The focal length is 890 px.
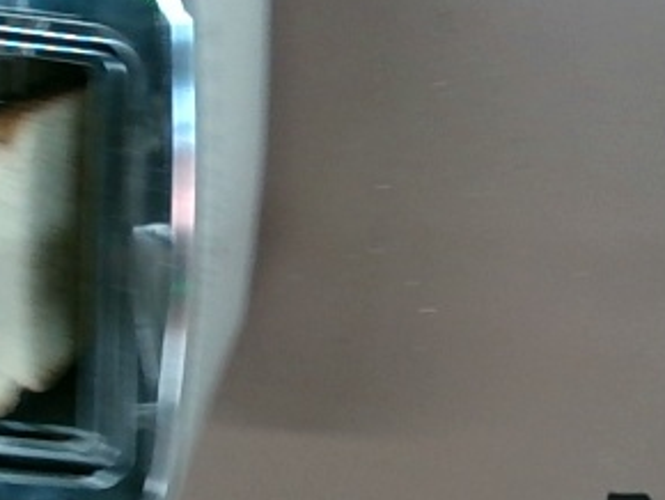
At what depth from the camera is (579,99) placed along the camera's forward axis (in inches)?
18.00

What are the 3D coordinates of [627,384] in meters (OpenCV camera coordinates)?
(0.171, 0.078, 0.510)

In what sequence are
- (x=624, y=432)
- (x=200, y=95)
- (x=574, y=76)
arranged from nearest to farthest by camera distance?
(x=200, y=95) < (x=574, y=76) < (x=624, y=432)

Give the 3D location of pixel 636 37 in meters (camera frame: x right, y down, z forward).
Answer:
(0.158, -0.110, 0.444)

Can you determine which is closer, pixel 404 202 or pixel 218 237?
pixel 218 237

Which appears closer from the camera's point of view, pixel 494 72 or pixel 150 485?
pixel 150 485

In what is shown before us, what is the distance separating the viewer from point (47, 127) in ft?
0.972

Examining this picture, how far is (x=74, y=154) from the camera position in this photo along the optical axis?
0.309m

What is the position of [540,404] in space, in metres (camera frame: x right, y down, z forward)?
(0.122, 0.090, 0.518)

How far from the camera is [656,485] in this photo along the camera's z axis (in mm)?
531

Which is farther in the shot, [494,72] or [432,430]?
[432,430]

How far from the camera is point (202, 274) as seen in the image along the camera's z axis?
33.6cm

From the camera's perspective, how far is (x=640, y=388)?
51.1 centimetres

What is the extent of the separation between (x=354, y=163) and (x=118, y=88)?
8.13 inches

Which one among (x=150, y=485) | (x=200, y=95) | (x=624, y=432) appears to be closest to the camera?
(x=200, y=95)

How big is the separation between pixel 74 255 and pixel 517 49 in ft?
0.822

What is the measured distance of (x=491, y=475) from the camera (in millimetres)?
536

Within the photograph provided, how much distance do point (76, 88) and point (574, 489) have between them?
15.07 inches

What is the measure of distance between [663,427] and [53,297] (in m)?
0.366

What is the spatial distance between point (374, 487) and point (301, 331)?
110 mm

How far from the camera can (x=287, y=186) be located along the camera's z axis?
19.00 inches

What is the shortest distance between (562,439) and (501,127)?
0.631 ft

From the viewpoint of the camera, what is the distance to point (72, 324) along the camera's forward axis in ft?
1.072
